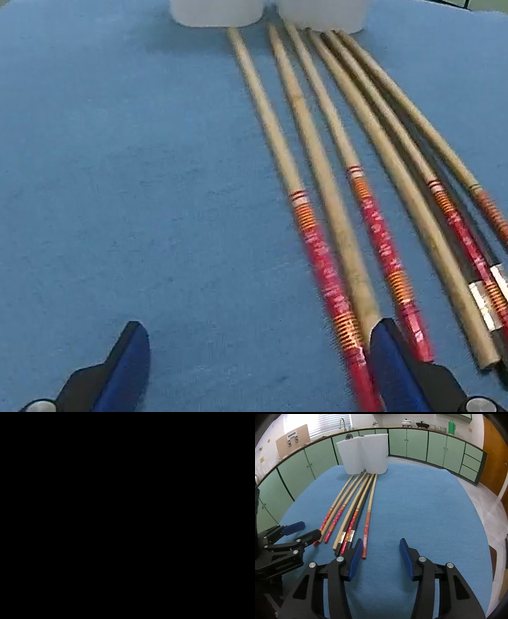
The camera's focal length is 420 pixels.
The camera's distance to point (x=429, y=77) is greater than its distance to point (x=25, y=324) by 5 inches.
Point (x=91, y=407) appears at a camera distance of 3 inches.
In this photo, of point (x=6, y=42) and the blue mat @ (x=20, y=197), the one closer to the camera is the blue mat @ (x=20, y=197).
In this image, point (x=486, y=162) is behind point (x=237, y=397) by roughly 3 inches.
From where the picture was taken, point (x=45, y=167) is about 7 inches away.
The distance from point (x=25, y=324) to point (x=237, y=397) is 3 inches.
